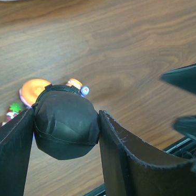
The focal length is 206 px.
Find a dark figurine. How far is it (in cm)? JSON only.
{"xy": [65, 132], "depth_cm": 12.3}
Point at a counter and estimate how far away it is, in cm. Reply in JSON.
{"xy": [142, 31], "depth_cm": 44.3}
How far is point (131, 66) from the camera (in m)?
0.43
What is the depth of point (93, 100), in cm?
39.7
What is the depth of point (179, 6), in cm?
48.4
